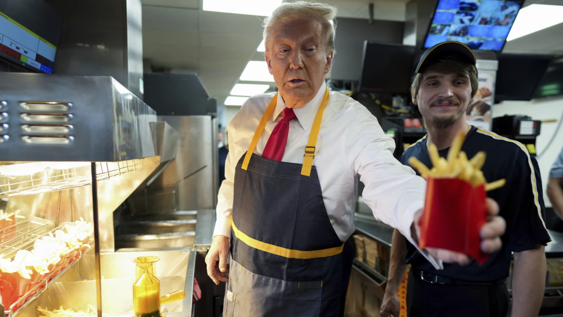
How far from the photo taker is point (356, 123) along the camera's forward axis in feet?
3.78

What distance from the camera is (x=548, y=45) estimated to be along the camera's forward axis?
193 inches

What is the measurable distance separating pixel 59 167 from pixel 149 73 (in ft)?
7.41

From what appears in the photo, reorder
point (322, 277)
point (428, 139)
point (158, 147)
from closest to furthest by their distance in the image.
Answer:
point (322, 277), point (428, 139), point (158, 147)

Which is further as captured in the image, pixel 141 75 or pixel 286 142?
pixel 141 75

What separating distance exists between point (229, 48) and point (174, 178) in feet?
8.41

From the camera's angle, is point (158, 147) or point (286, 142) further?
point (158, 147)

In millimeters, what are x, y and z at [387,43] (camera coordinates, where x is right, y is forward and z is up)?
(955, 2992, 1034)

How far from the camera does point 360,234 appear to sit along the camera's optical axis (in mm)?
2939

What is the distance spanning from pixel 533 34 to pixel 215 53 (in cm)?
442

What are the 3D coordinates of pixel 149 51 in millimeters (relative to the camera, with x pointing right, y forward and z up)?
(-1919, 4812, 1557)

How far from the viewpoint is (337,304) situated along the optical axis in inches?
47.3

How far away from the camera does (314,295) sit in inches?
45.4

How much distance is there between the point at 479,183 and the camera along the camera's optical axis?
19.1 inches

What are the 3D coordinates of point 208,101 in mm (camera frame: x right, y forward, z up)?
(-716, 3244, 556)

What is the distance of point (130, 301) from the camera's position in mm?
1514

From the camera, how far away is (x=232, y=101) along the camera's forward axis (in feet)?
35.1

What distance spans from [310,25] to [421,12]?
2.48 m

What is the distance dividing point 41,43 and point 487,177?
212cm

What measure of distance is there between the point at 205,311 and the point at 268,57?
1789 mm

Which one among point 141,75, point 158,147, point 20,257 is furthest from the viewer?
point 141,75

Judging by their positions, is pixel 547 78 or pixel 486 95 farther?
pixel 547 78

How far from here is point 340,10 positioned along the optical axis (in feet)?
12.0
